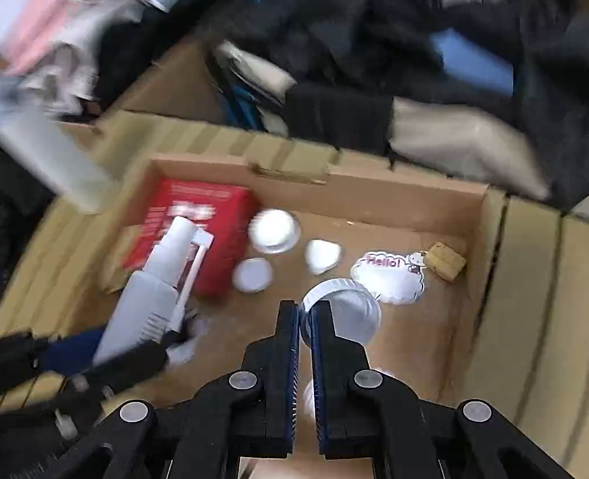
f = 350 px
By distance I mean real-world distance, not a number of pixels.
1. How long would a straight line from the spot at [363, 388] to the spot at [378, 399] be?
The distance separating the spot at [363, 388] and the spot at [378, 399] is roughly 5mm.
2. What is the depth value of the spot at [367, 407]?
The spot at [367, 407] lies at roughly 74mm from the camera.
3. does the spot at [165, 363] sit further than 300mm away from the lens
no
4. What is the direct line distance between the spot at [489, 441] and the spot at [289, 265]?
In the real scene, the spot at [489, 441] and the spot at [289, 265] are separated by 258mm, point to point.
